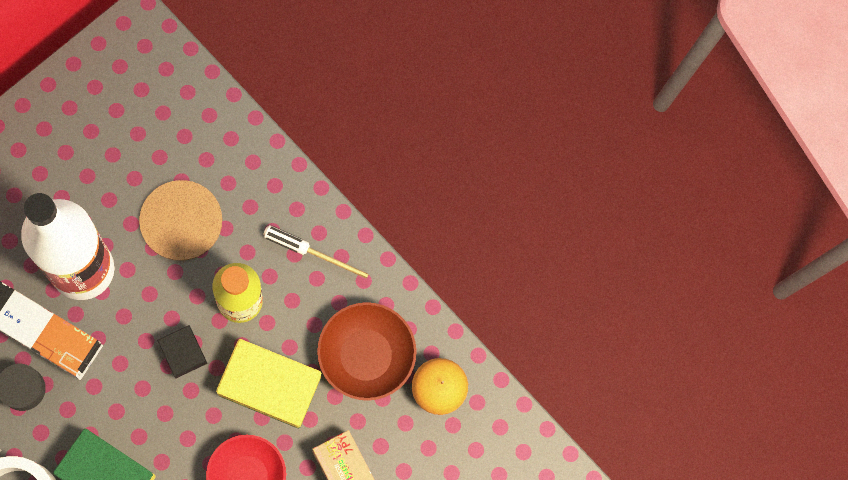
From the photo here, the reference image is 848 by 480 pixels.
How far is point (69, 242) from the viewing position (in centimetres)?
161.2

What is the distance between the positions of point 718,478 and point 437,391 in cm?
91.3

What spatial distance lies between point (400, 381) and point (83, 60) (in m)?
0.555

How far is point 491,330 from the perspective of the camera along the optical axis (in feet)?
8.350

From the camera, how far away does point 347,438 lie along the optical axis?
176.5 cm

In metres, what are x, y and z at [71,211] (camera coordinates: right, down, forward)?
(-0.372, -0.030, 1.621)

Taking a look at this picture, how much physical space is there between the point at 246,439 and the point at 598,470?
0.416 m

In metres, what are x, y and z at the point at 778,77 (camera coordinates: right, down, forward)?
(0.505, -0.232, 2.189)

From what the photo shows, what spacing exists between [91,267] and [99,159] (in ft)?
0.668

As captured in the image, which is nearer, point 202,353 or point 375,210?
point 202,353

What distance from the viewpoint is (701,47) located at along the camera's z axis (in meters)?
2.346

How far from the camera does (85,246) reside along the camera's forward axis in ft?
5.370

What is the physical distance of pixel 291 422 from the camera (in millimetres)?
1769

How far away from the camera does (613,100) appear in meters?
2.650

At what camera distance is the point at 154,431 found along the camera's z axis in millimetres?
1790

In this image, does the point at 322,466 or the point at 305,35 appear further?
the point at 305,35
